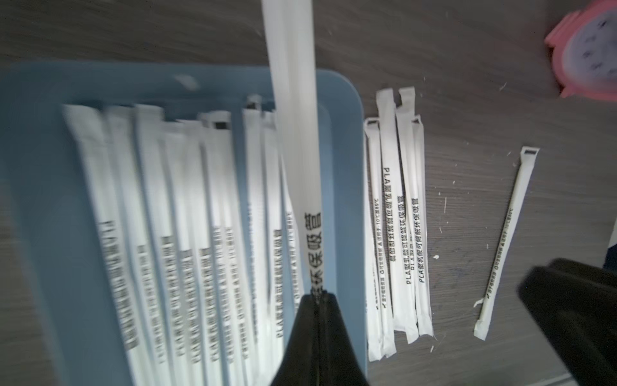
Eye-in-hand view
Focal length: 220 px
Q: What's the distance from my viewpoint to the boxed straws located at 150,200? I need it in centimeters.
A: 14.4
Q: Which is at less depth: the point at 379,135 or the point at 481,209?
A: point at 379,135
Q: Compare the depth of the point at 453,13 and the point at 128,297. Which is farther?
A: point at 453,13
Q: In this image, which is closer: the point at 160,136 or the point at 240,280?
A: point at 160,136
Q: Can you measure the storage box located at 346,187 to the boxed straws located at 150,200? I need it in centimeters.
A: 13.8
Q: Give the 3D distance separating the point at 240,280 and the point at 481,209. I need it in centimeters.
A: 27.6
